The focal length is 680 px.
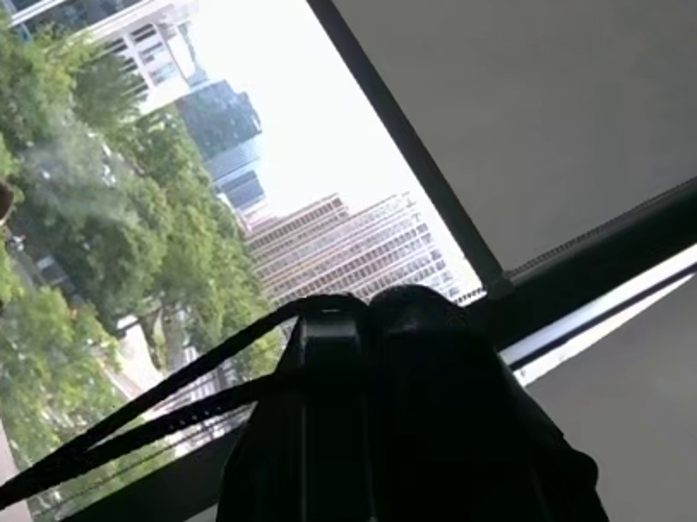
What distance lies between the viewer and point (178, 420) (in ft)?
0.285

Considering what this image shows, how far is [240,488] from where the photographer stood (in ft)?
0.214

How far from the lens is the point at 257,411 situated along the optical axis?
0.246 ft

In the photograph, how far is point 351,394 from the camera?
71mm

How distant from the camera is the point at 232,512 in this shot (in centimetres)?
6.4

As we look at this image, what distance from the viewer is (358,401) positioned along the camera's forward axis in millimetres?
71

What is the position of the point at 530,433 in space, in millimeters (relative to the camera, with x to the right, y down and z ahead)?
(18, 17, 68)

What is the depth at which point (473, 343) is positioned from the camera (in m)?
0.077

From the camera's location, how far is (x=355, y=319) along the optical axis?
0.297 feet

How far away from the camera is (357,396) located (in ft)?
0.234
